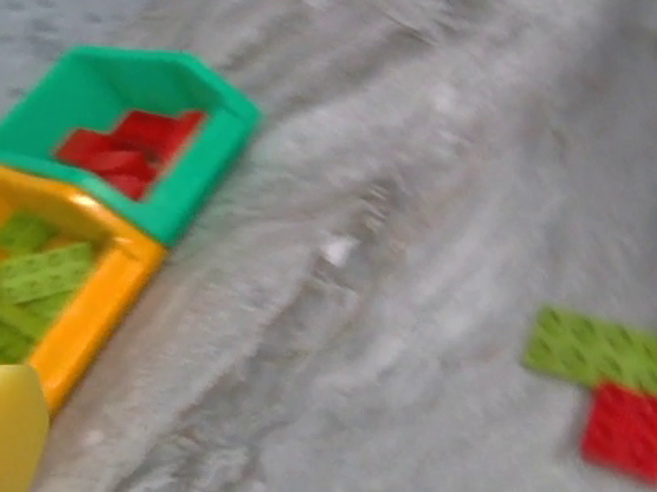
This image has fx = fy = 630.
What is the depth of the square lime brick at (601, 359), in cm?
29.5
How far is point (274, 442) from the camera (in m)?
0.325
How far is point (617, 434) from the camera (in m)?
0.258
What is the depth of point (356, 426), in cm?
31.6
